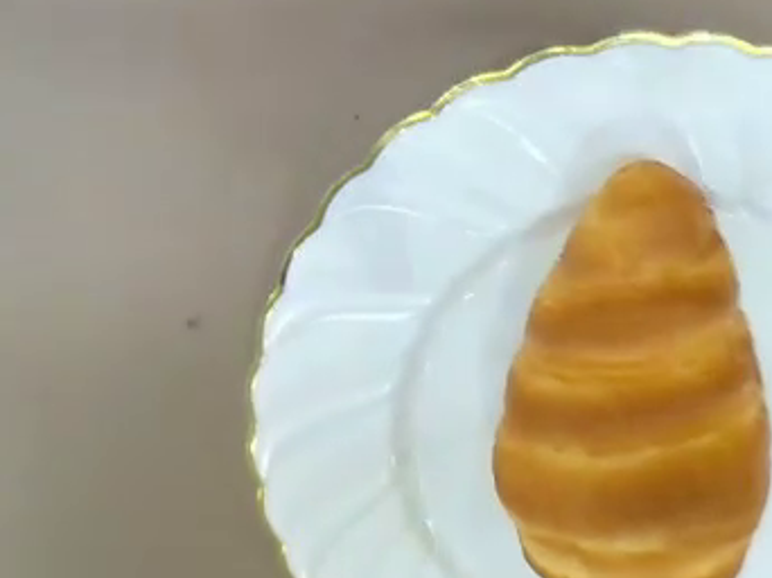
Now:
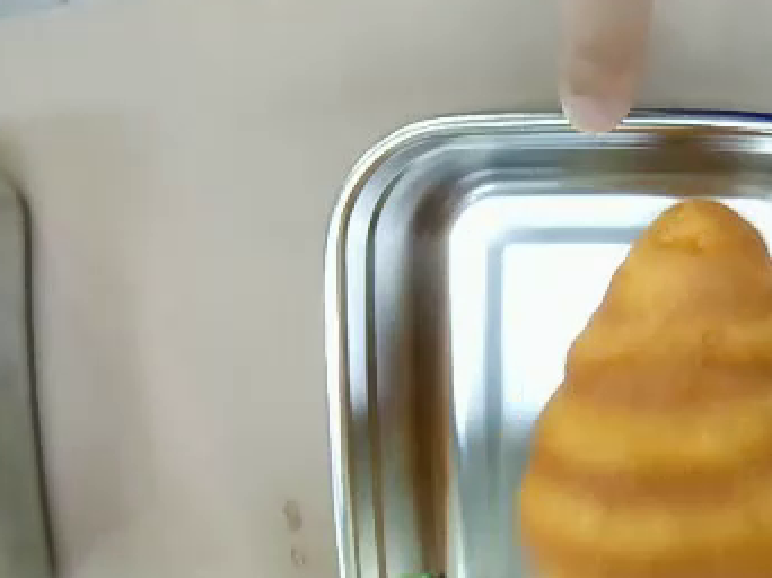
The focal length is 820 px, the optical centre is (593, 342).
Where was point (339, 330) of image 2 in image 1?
out of view
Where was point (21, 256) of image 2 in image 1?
out of view
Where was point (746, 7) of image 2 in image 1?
out of view
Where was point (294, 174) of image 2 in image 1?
out of view
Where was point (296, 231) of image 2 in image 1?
out of view
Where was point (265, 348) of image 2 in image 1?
out of view
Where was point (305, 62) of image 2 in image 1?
out of view
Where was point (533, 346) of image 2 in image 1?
out of view
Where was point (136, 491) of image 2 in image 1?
out of view
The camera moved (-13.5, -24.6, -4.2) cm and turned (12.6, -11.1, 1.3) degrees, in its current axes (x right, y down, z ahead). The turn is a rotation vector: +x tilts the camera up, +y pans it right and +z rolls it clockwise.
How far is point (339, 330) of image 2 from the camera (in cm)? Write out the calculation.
In image 1: out of view, so can't triangulate
Depth by eye: about 17.8 cm
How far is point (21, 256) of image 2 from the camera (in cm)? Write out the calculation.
In image 1: out of view, so can't triangulate
Depth by eye: about 23.8 cm
